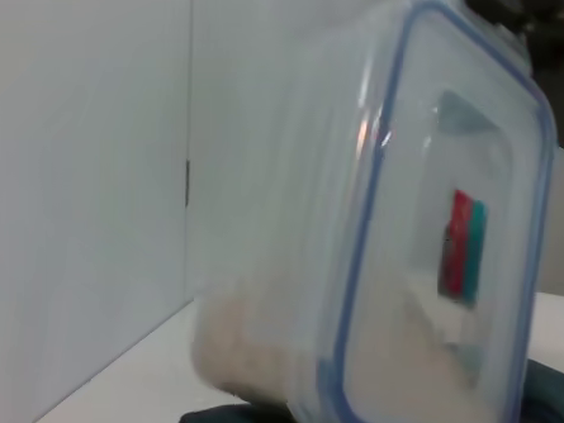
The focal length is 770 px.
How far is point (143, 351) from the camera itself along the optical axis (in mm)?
650

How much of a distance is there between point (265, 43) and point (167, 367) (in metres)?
0.355

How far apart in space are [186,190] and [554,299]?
0.414 meters

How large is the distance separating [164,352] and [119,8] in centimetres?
28.8

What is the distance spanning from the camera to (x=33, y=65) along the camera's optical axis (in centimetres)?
46.3

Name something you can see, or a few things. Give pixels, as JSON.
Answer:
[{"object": "lunch box", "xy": [423, 239]}]

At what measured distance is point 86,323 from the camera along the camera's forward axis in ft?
1.885

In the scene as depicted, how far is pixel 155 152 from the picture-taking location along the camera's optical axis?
62.4 cm

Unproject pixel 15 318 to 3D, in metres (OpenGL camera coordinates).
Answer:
(-0.172, -0.070, -0.492)

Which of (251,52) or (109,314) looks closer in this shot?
(109,314)

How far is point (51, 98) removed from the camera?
0.484 metres

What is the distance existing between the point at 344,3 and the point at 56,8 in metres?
0.615

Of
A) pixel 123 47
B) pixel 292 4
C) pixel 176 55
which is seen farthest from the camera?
pixel 292 4

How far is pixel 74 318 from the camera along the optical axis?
55.8cm

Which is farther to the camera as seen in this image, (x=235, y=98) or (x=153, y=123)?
(x=235, y=98)

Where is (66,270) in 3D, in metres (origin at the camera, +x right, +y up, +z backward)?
(-0.151, -0.042, -0.535)

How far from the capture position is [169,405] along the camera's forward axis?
0.576m

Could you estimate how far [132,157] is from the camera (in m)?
0.591
